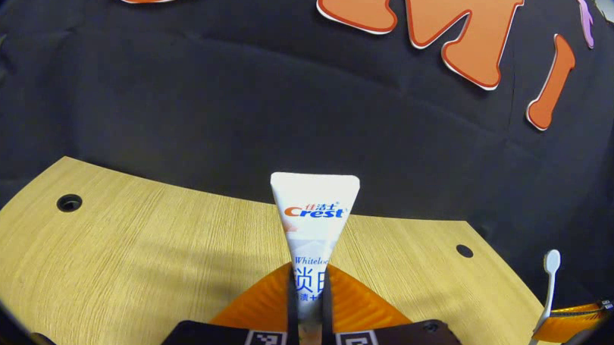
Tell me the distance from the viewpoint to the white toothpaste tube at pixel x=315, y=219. roughly 11.7 centimeters
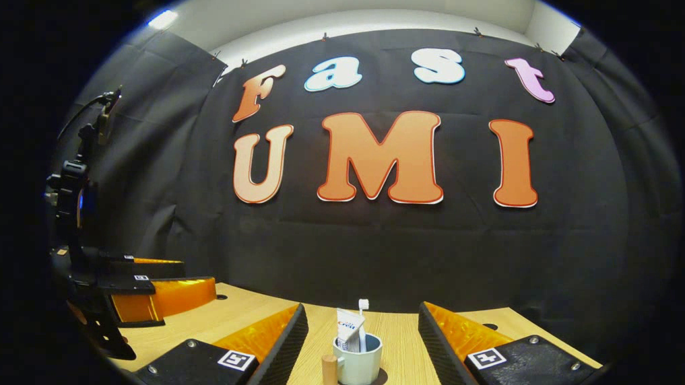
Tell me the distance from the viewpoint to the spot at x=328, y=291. roughly 62.2 centimeters
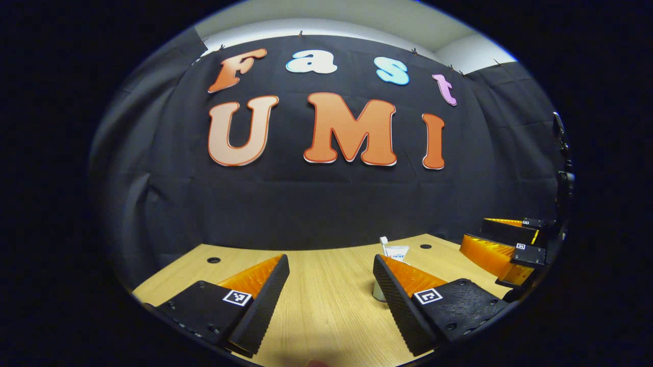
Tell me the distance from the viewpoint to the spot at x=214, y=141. roughly 45.0 centimeters
